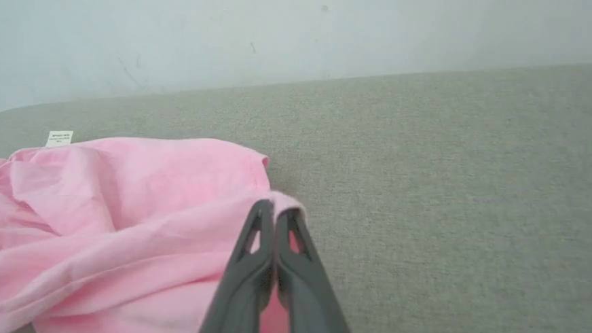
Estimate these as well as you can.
[INFO] Euclidean distance the surface at x=546, y=54 to the surface at x=588, y=182 (centimetres): 33.7
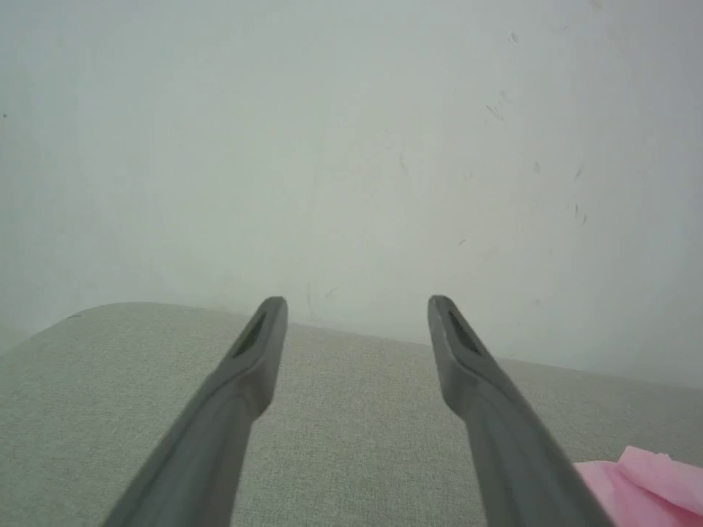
[INFO] Euclidean distance the surface at x=57, y=394 to the surface at x=663, y=407 (centimetres): 64.0
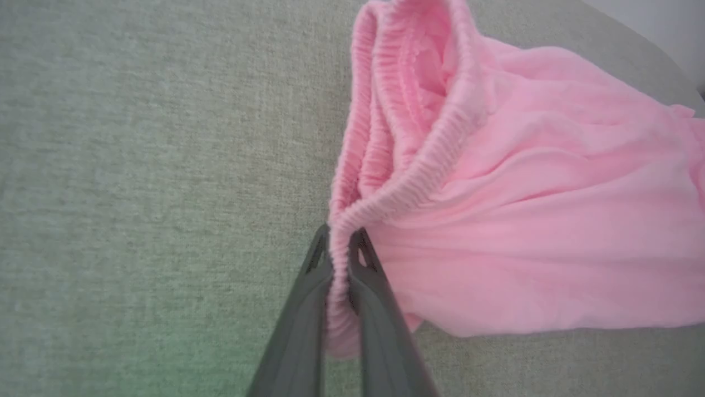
[INFO] Euclidean distance the surface at x=251, y=93 to the surface at x=595, y=27 (centimetres): 35.0
